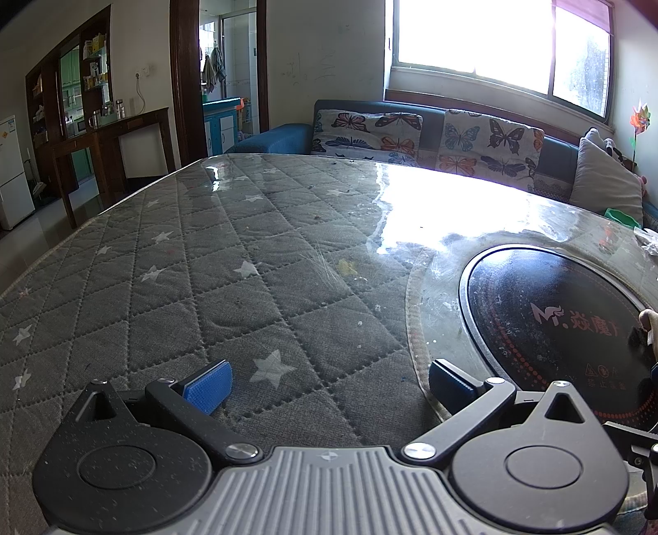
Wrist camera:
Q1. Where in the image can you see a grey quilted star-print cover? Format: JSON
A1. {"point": [197, 288]}

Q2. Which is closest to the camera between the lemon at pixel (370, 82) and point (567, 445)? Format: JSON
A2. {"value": null}

